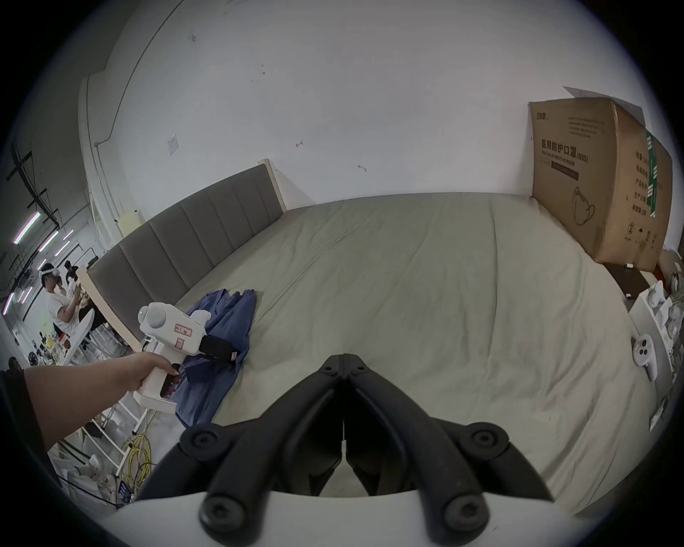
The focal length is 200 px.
From the camera's viewpoint, is the point at column 371, row 221 closer in than the point at column 302, row 159?
yes
Report the depth value at the point at column 206, row 177. Answer in centimeters. Reply in plain English.
The point at column 206, row 177 has a depth from the camera of 138.2 centimeters.
If I'm looking through this camera, how far away is the point at column 232, row 243 in centimeters? Reply in plain English.
The point at column 232, row 243 lies at roughly 92.8 centimeters from the camera.
Of the point at column 217, row 380 and the point at column 245, row 248, which lies nearer to the camera? Reply in plain English.
Of the point at column 217, row 380 and the point at column 245, row 248, nearest the camera position is the point at column 217, row 380.
I'd like to know the distance between the point at column 232, row 243 and the point at column 302, row 159. Answer in centimeters. Reply in plain English.
As the crow flies, the point at column 232, row 243 to the point at column 302, row 159 is 63.4 centimeters.
Give the depth of the point at column 393, row 101 relative to the camera. Answer in centimeters. Reply in plain English.
The camera sees the point at column 393, row 101 at a depth of 70.9 centimeters.
how far away is the point at column 371, row 221 from the point at column 245, row 248
Answer in centimeters. Reply in plain English.
The point at column 371, row 221 lies at a distance from the point at column 245, row 248 of about 60.2 centimeters.
